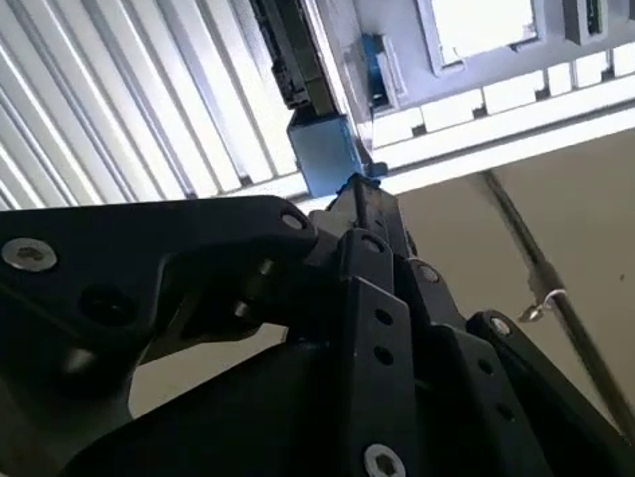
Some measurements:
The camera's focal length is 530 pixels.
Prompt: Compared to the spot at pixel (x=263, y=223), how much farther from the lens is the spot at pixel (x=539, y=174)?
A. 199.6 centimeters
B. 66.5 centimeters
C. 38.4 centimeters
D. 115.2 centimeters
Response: D. 115.2 centimeters

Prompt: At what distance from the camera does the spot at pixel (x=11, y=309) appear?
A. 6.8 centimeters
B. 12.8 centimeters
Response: A. 6.8 centimeters

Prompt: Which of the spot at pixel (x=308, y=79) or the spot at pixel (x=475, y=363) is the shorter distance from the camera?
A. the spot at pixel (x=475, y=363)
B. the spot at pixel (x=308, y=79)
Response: A. the spot at pixel (x=475, y=363)

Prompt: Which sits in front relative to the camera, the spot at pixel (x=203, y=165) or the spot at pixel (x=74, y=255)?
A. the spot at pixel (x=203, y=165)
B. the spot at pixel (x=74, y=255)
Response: B. the spot at pixel (x=74, y=255)

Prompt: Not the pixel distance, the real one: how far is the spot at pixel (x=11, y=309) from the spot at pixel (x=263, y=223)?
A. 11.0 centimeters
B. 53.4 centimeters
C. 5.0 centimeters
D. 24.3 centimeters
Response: C. 5.0 centimeters

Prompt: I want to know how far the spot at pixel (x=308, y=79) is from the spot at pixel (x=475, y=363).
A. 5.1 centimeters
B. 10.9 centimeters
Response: B. 10.9 centimeters

